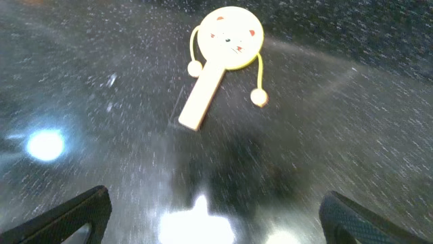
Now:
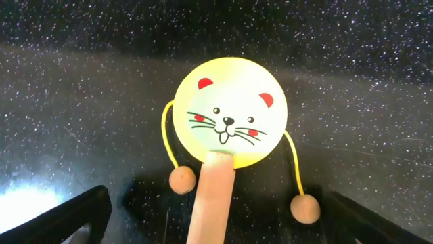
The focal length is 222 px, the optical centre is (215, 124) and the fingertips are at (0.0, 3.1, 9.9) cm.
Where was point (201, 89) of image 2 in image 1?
[217, 20]
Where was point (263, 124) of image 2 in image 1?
[246, 44]
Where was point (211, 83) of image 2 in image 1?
[223, 18]
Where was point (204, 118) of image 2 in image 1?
[215, 36]
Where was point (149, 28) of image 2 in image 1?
out of view
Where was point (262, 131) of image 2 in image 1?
[243, 48]
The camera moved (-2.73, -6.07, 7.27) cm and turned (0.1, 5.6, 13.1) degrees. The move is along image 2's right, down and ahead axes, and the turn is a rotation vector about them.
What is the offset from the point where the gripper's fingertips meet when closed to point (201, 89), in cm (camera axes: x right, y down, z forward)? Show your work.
In image 1: (217, 20)
Lens distortion: small
Corrected for the turn = (217, 20) rotated by (-0.1, -5.6, -13.1) degrees = (172, 24)
Shift in y = 24 - 89 = -65 px
Pixels from centre = 24 - 124 = -100 px
Depth = (focal length × move down - pixels from centre × move ahead) / shift = (222 × (-6.07) - (-100) × 7.27) / (-65) = (-1347.54 - (-727)) / (-65) = -620.54 / (-65) = 9.5 cm
Right of the camera = (x - centre x) × depth / focal length = (201 - 215) × 9.5 / 222 = -0.6 cm
Down from the camera = (y - centre y) × depth / focal length = (89 - 124) × 9.5 / 222 = -1.5 cm
From the fingertips = (right, down, depth) - fingertips = (-0.6, -1.5, 9.5) - (0.0, 3.1, 9.9) = (-0.6, -4.6, -0.4) cm
Between the fingers? no
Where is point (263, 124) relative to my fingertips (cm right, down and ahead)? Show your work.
In image 1: (246, 44)
Lens distortion: small
Corrected for the turn = (246, 44) rotated by (-0.1, -5.6, -13.1) degrees = (206, 42)
Shift in y = 42 - 124 = -82 px
Pixels from centre = 42 - 124 = -82 px
Depth = (focal length × move down - pixels from centre × move ahead) / shift = (222 × (-6.07) - (-82) × 7.27) / (-82) = (-1347.54 - (-596.14)) / (-82) = -751.4 / (-82) = 9.2 cm
Right of the camera = (x - centre x) × depth / focal length = (263 - 215) × 9.2 / 222 = 2.0 cm
Down from the camera = (y - centre y) × depth / focal length = (124 - 124) × 9.2 / 222 = 0.0 cm
From the fingertips = (right, down, depth) - fingertips = (2.0, 0.0, 9.2) - (0.0, 3.1, 9.9) = (2.0, -3.1, -0.7) cm
Between the fingers? no
